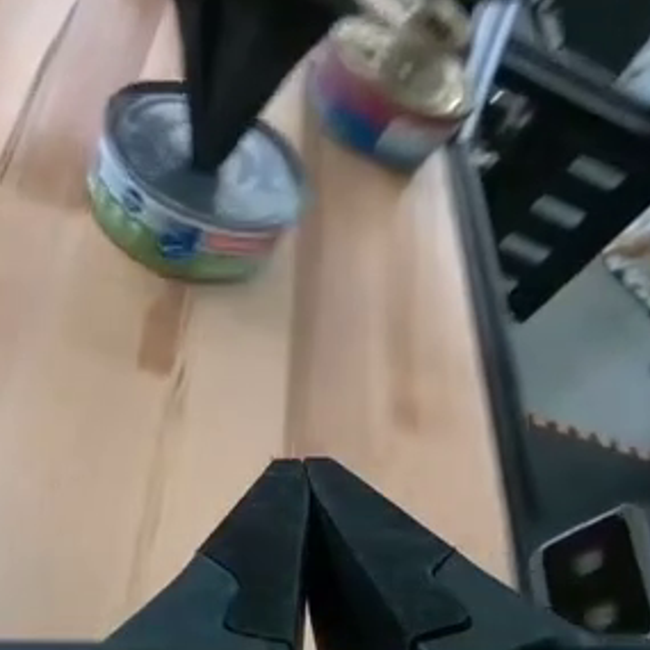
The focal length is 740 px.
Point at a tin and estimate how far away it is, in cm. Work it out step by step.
Position in the image: (199, 224)
Edges: (99, 146), (283, 231)
Span in pixels = sqrt((283 - 99)^2 + (231 - 146)^2) = 203 px
Real span ≈ 7.4 cm
Depth = focal length * real span / span in pixels = 740 * 7.4 / 203 = 27.0 cm
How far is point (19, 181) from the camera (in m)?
0.28
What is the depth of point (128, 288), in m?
0.27
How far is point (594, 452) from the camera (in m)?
1.65
